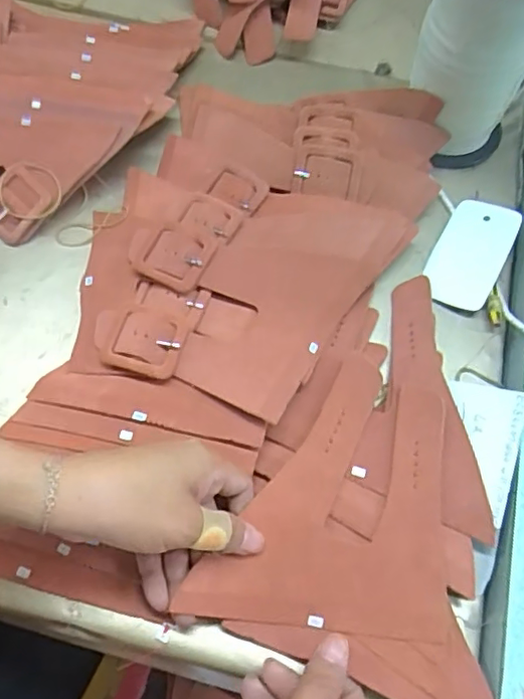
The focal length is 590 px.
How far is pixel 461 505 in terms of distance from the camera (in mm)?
365

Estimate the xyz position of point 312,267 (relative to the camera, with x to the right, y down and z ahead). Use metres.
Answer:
(0.037, -0.061, 0.437)

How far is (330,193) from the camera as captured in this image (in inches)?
17.62

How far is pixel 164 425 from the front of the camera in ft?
1.25

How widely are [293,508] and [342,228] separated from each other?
0.678 feet

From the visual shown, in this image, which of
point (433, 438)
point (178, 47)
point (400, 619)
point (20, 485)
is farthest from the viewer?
point (178, 47)

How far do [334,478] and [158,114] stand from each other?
339 mm

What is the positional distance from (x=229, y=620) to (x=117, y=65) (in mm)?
451

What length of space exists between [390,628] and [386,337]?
0.19 metres

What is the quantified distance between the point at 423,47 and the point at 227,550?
1.332 feet

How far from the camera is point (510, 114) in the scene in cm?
54.3

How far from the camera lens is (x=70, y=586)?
35.3 centimetres

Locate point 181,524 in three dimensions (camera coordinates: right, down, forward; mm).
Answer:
(-41, 89, 305)

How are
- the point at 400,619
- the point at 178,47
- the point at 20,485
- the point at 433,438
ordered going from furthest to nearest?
the point at 178,47
the point at 433,438
the point at 400,619
the point at 20,485

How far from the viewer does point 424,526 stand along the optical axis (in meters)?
0.36

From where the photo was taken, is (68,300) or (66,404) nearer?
(66,404)

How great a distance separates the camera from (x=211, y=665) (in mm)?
343

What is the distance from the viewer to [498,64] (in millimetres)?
439

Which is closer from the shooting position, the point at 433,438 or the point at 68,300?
the point at 433,438

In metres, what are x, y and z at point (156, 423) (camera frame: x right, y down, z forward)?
(-0.068, 0.048, 0.381)

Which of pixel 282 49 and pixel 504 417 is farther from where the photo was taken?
pixel 282 49

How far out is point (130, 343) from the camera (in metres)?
0.39

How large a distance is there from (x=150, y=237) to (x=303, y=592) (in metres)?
0.26
